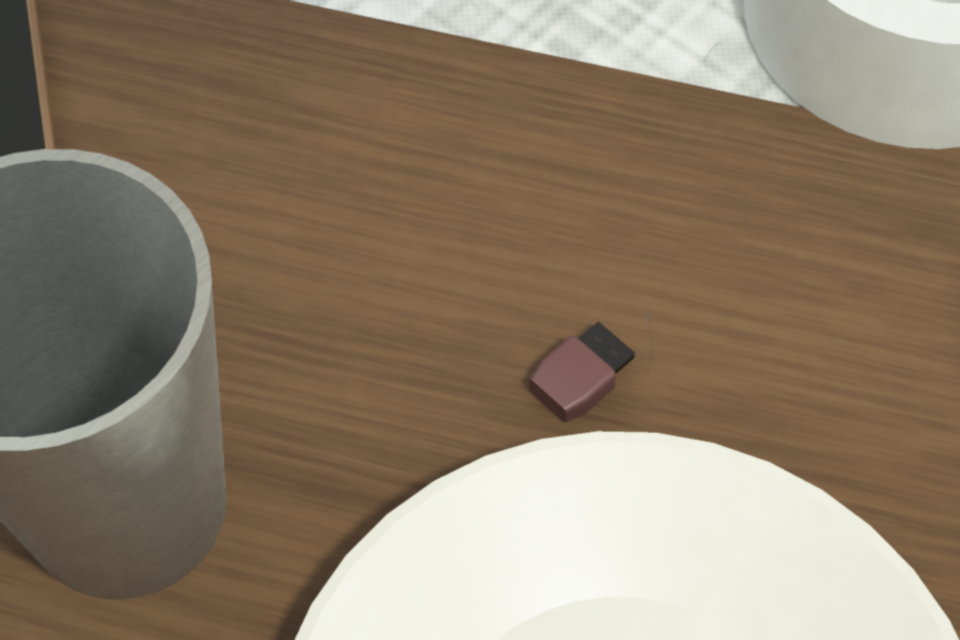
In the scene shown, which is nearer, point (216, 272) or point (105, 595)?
point (105, 595)

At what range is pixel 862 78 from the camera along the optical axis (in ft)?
1.676

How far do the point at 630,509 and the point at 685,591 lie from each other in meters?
0.025

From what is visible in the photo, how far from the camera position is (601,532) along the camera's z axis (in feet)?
1.497

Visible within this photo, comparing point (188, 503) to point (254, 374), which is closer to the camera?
point (188, 503)

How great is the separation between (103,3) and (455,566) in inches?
8.86

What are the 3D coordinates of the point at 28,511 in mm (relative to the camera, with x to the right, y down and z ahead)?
(-100, 42, 398)

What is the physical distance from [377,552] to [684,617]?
7.9 cm

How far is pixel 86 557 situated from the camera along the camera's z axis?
42.7cm

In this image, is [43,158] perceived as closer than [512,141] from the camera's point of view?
Yes

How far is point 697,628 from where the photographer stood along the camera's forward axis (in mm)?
450

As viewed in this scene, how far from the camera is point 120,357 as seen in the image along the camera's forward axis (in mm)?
458

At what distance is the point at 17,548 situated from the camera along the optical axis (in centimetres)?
46.8

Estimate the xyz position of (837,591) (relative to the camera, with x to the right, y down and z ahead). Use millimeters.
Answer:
(88, 67, 442)

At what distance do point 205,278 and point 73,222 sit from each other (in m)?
0.051

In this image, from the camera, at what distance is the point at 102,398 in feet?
1.548

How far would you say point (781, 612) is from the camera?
1.468 ft
